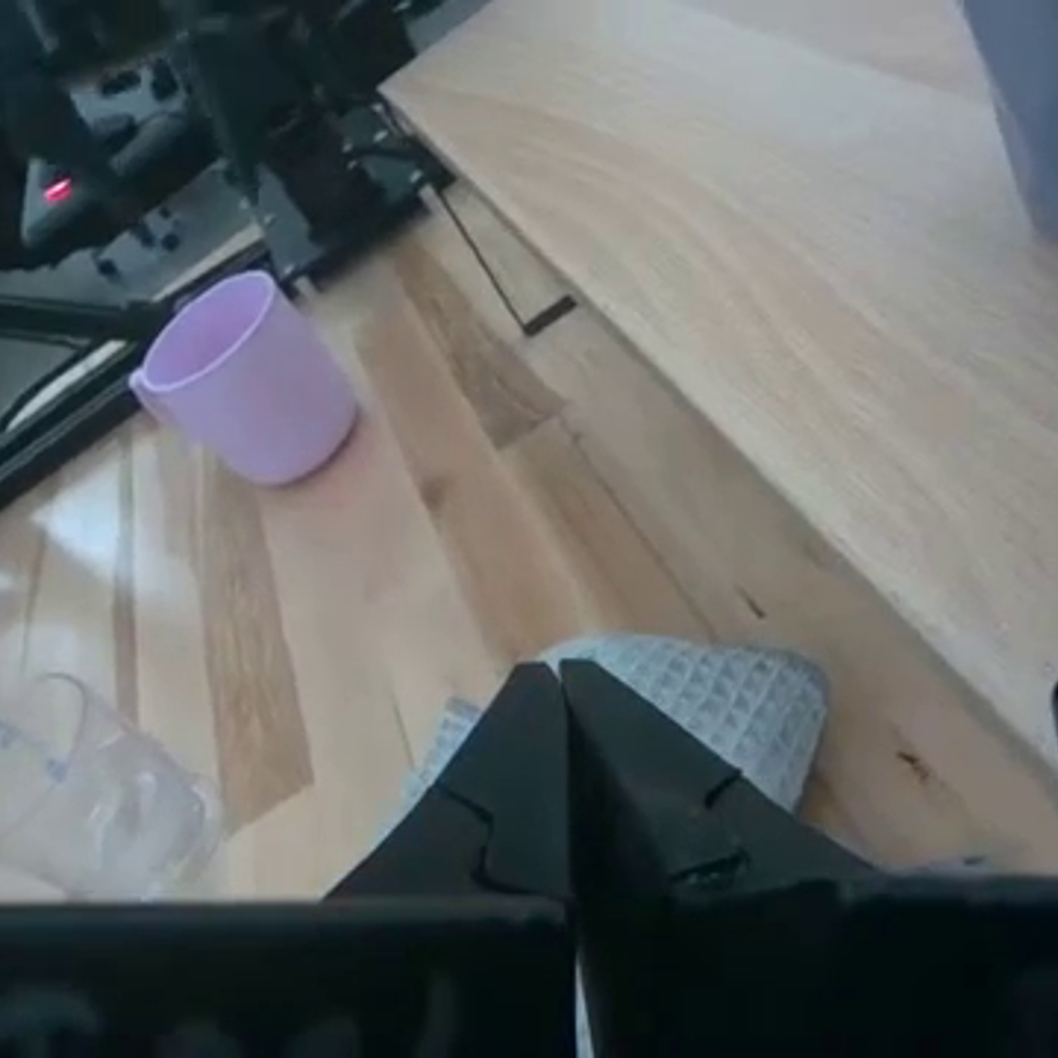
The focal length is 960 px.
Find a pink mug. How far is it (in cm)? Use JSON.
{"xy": [242, 380], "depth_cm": 47.5}
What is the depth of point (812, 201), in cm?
21.4
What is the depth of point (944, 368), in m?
0.17
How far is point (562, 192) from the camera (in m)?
0.28
